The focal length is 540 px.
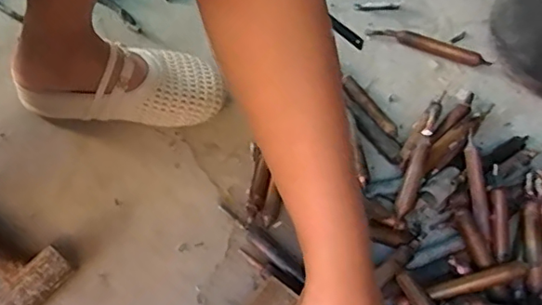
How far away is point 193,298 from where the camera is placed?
56.6 centimetres

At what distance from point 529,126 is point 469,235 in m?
0.188

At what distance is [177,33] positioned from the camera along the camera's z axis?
0.727 metres

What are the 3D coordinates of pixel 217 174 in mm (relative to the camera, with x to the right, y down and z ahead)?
(-66, 26, 638)

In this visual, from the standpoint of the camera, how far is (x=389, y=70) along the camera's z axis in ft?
2.450

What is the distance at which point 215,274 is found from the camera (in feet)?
1.916

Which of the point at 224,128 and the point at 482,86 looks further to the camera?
the point at 482,86

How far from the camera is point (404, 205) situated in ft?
2.051

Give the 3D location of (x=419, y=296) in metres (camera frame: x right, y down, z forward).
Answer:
(0.143, 0.142, 0.561)

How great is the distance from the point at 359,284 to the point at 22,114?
19.25 inches

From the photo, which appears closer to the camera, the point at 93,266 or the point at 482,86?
the point at 93,266

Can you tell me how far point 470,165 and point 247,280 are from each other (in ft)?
0.904

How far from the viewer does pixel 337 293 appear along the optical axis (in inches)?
13.15

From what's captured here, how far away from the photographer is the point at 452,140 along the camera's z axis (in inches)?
26.22

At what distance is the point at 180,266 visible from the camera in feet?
1.897

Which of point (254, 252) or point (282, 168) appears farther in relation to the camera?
point (254, 252)

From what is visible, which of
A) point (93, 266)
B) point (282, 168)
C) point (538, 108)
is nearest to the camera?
point (282, 168)

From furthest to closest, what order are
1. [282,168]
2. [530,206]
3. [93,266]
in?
[530,206], [93,266], [282,168]

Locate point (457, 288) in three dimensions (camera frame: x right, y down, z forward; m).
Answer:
(0.187, 0.139, 0.585)

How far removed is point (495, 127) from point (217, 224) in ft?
1.198

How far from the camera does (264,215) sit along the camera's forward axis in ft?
2.024

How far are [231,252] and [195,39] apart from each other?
0.298 metres

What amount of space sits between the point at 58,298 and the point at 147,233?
0.374 feet
